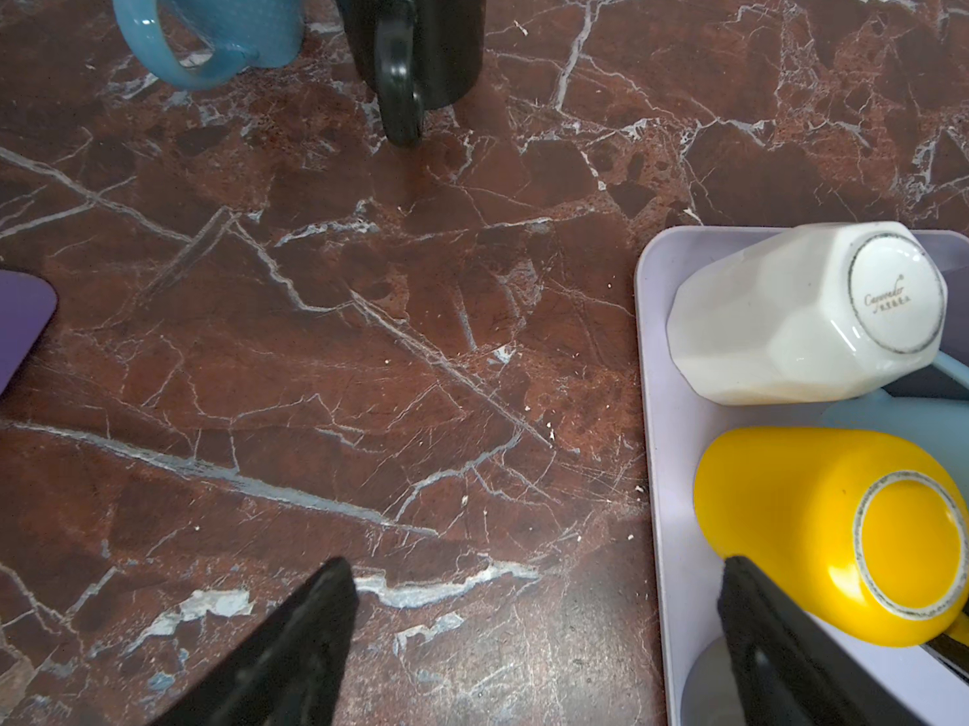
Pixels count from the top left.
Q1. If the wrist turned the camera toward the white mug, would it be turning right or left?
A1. Right

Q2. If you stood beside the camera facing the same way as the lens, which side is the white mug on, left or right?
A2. Right

